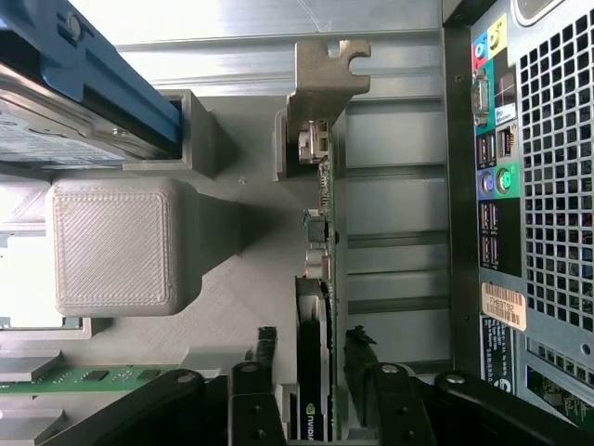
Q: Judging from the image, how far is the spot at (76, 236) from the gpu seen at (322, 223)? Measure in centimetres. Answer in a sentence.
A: The straight-line distance between the spot at (76, 236) and the gpu seen at (322, 223) is 8.7 cm.
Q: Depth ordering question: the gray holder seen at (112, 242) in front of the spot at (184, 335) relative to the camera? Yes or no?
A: yes
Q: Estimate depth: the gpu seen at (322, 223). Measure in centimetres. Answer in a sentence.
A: In camera coordinates, the gpu seen at (322, 223) has a depth of 14.1 cm.
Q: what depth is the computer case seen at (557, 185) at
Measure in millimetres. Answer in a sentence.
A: The camera sees the computer case seen at (557, 185) at a depth of 142 mm.
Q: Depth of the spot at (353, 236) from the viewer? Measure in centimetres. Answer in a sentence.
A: The spot at (353, 236) has a depth from the camera of 22.0 cm.
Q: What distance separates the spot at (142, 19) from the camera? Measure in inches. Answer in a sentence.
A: The camera is separated from the spot at (142, 19) by 8.5 in.
